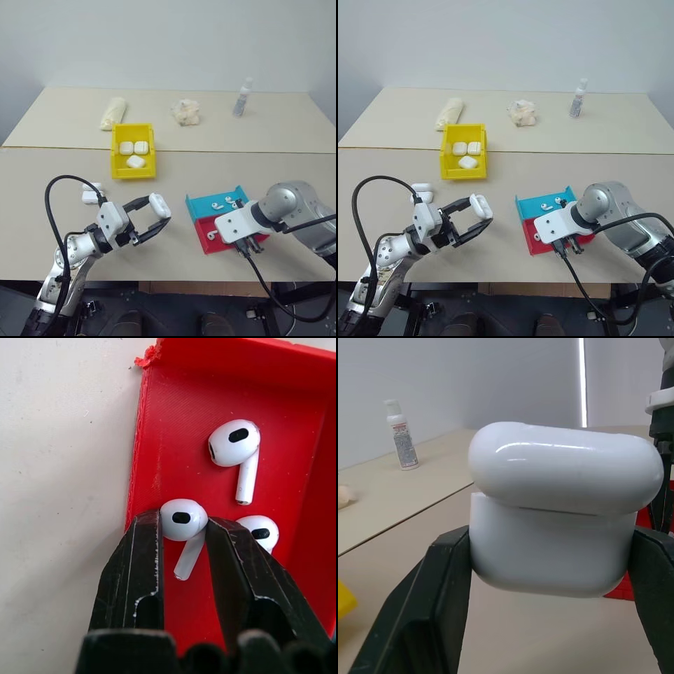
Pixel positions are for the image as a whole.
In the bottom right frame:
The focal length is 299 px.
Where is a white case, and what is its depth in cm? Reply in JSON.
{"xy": [560, 523], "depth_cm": 8.4}
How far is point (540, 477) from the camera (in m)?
0.071
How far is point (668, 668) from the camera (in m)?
0.069
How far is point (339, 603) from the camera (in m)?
0.182
